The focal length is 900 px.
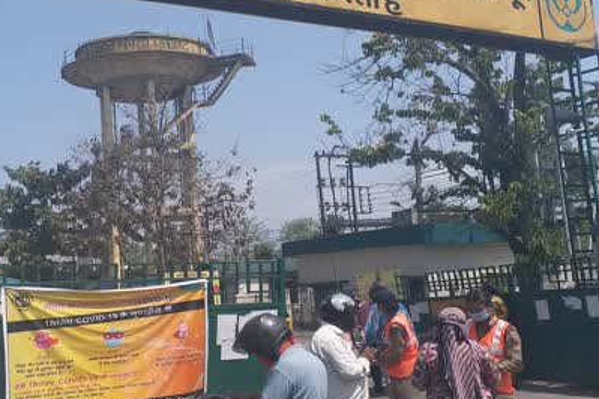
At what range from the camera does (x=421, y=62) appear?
53.8 ft

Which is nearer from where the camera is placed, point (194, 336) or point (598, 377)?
point (194, 336)

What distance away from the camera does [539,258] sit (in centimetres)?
1557

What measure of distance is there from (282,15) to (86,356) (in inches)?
195

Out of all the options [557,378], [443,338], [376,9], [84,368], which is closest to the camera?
[443,338]

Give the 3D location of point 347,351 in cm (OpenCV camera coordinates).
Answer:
(34, 110, 657)

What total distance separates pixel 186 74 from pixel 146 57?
2.24m

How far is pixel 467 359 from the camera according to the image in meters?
6.28

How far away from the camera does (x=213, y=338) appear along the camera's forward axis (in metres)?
8.67

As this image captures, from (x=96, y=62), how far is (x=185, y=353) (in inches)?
1098

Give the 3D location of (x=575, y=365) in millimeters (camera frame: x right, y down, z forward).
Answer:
(3963, 2390, 13383)

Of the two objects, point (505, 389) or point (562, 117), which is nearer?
point (505, 389)

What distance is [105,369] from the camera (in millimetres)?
7856

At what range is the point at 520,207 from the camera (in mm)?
15687

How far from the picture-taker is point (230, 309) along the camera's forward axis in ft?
28.7

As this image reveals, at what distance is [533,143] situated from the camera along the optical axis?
52.0 feet

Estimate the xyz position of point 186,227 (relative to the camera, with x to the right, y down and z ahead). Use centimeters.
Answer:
(-331, 82, 2614)

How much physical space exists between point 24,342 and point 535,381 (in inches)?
352

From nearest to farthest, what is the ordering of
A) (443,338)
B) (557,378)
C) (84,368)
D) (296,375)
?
(296,375), (443,338), (84,368), (557,378)

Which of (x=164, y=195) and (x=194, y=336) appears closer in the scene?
(x=194, y=336)

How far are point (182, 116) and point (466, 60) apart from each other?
52.3ft

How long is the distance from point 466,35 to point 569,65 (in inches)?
105

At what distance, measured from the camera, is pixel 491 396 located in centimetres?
647
